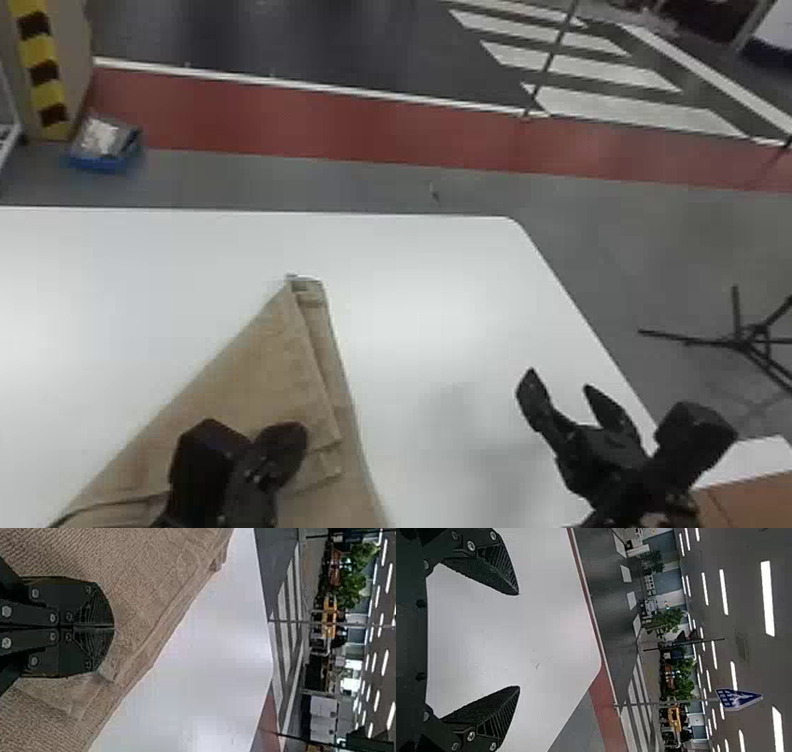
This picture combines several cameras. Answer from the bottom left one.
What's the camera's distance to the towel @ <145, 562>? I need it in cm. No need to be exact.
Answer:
approximately 24 cm
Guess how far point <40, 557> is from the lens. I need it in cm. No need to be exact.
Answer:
approximately 17 cm
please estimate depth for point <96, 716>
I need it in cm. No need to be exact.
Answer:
approximately 22 cm
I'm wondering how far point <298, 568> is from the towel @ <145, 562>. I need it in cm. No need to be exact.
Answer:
approximately 649 cm
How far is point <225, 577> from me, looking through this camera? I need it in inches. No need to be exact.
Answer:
approximately 18 in
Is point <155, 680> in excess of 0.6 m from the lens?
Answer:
nope
